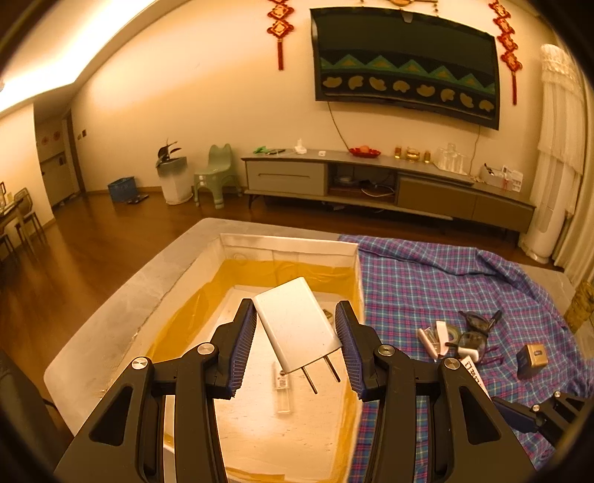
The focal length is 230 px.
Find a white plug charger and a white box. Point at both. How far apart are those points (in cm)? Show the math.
White plug charger: at (297, 325), depth: about 10.3 cm
White box: at (286, 246), depth: about 34.1 cm
Gap in the image plane: about 4.0 cm
Depth gap = 34.1 - 10.3 = 23.8 cm
Distance = sqrt(gap in the image plane^2 + depth gap^2) = sqrt(4.0^2 + 23.8^2) = 24.1 cm
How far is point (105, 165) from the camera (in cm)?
262.1
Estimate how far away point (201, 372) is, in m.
0.065
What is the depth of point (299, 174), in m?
1.539
